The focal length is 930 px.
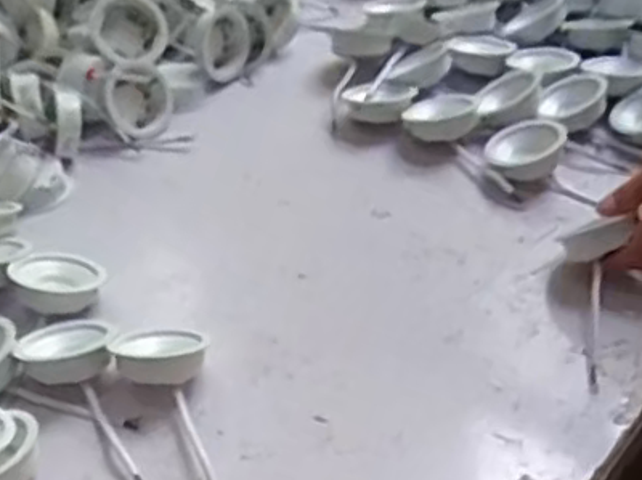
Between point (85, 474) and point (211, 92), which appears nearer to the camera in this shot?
point (85, 474)

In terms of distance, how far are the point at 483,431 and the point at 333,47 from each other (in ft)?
1.74

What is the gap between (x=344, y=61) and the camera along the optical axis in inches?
39.87

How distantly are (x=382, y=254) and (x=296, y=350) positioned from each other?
0.430 ft

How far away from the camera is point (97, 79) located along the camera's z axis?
91.0 centimetres

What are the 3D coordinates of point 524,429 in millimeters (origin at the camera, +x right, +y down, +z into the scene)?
(136, 127, 610)

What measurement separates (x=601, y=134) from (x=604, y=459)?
1.232ft

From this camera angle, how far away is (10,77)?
88.6 centimetres

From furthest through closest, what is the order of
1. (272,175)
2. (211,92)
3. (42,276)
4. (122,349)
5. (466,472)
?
(211,92) → (272,175) → (42,276) → (122,349) → (466,472)

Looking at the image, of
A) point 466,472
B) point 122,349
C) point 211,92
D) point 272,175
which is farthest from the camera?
point 211,92

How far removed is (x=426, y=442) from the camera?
0.61m

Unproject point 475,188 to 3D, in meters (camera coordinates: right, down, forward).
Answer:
(0.138, -0.044, 0.835)

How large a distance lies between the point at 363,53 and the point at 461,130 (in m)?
0.18

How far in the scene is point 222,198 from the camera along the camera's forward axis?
862mm

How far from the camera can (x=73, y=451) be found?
0.62m

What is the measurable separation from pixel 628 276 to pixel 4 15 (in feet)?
2.15

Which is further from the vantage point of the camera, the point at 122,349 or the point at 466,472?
the point at 122,349

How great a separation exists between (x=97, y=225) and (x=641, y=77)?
514mm

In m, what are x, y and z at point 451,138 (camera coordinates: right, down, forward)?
(0.122, -0.092, 0.882)

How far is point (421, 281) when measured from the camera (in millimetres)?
747

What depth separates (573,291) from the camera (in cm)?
72.2

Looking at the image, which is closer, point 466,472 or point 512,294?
point 466,472

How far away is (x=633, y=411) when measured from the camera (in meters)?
0.62
